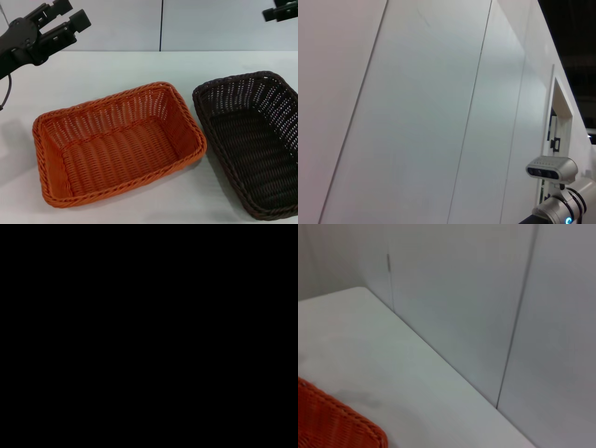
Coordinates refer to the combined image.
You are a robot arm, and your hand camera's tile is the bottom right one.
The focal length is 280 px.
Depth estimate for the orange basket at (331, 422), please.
approx. 419 millimetres
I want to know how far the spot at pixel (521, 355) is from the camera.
approx. 432 millimetres
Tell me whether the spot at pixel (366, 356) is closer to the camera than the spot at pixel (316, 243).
yes
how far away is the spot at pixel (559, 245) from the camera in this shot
approx. 322 millimetres
